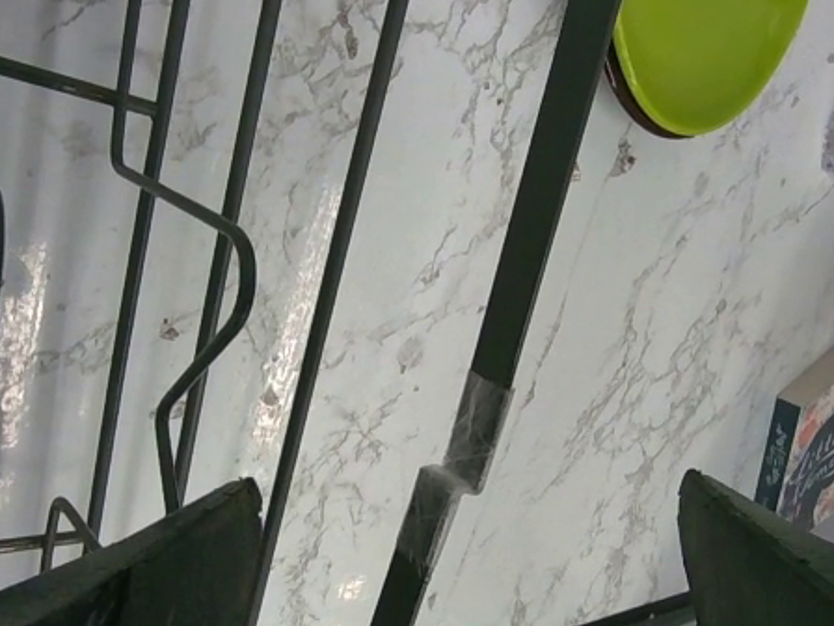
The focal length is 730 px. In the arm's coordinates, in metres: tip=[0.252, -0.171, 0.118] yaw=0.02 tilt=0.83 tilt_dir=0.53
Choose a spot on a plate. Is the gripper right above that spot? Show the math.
Plate: pixel (710, 21)
Where the gripper would land: (215, 336)
Gap right in the picture: about 0.229 m
Gap up in the picture: about 0.079 m
Picture right, in the arm's axes = (cos(yaw), sin(yaw)) = (cos(0.02), sin(0.02)) = (1.000, 0.020)
Picture up, in the arm's axes = (-sin(yaw), cos(yaw)) = (-0.020, 1.000)
Move = gap right * picture right + gap up * picture up = 0.229 * (1.000, 0.020) + 0.079 * (-0.020, 1.000) = (0.227, 0.084) m
Target = tip + move = (0.252, -0.171) + (0.227, 0.084) = (0.479, -0.087) m
Length of the move = sqrt(0.227^2 + 0.084^2) = 0.242 m
Lined up (within 0.02 m)? 0.242 >= 0.02, so no
